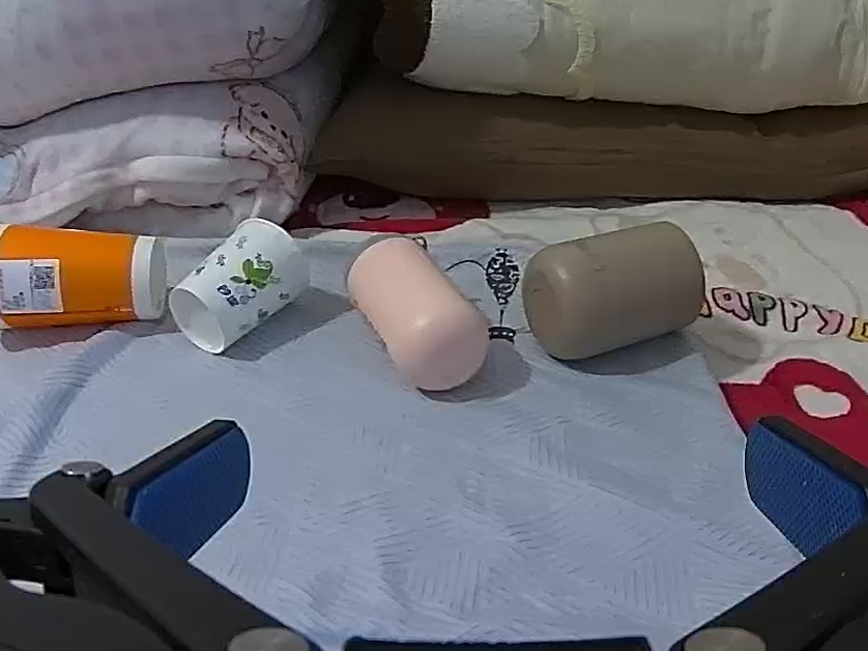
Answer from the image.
which way does the cup need to move to get to the pale blue cloth at <533, 502>? left or right?
right
In the camera image, is the pale blue cloth at <533, 502> up or down from the cup?
down
Is the gripper opening of 0.04 metres wide enough to fit around the cup? Yes or no?
No.
